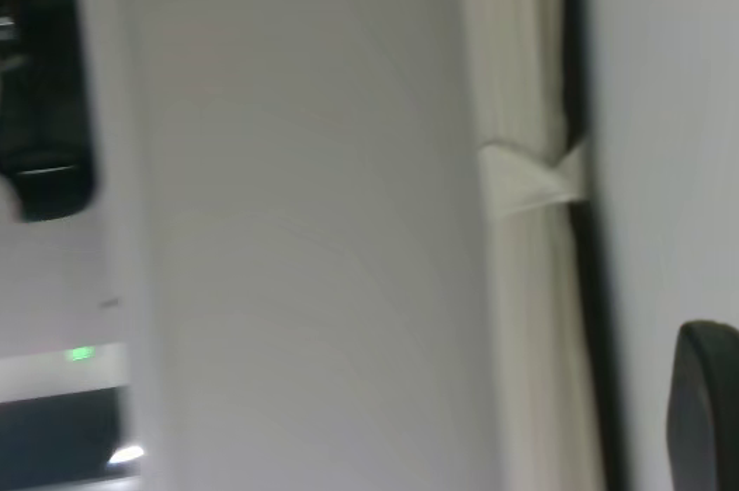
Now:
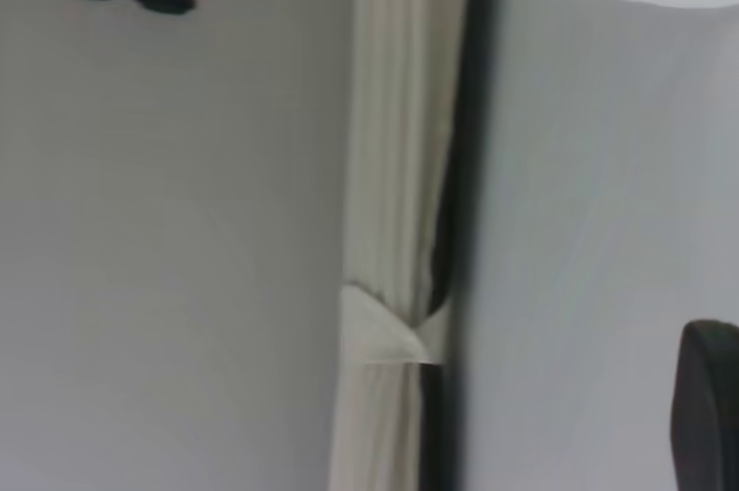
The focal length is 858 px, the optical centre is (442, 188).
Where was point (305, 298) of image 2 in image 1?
[450, 175]
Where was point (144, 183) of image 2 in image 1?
[288, 97]
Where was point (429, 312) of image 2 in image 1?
[565, 150]
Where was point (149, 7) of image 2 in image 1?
out of view
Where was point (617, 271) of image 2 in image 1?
[729, 25]
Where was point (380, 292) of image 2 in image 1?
[514, 143]
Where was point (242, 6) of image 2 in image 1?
out of view
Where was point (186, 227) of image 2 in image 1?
[332, 130]
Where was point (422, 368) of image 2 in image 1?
[564, 207]
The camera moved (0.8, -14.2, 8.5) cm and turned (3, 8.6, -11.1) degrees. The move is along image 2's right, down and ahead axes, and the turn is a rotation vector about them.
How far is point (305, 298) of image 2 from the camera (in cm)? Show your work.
Match in image 1: (450, 175)
Lens distortion: small
Corrected for the turn = (450, 175) rotated by (-3, -8.6, 11.1) degrees = (319, 209)
Shift in y = 209 - 298 = -89 px
Pixels from centre = 209 - 188 = 21 px
Depth = (focal length · move down - pixels from centre · move ahead) / shift = (858 · (-14.2) - 21 · 8.5) / (-89) = (-12183.6 - 178.5) / (-89) = -12362.1 / (-89) = 138.9 cm
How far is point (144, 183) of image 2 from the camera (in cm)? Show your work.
Match in image 1: (288, 97)
Lens distortion: small
Corrected for the turn = (288, 97) rotated by (-3, -8.6, 11.1) degrees = (169, 98)
Shift in y = 98 - 183 = -85 px
Pixels from centre = 98 - 188 = -90 px
Depth = (focal length · move down - pixels from centre · move ahead) / shift = (858 · (-14.2) - (-90) · 8.5) / (-85) = (-12183.6 - (-765)) / (-85) = -11418.6 / (-85) = 134.3 cm
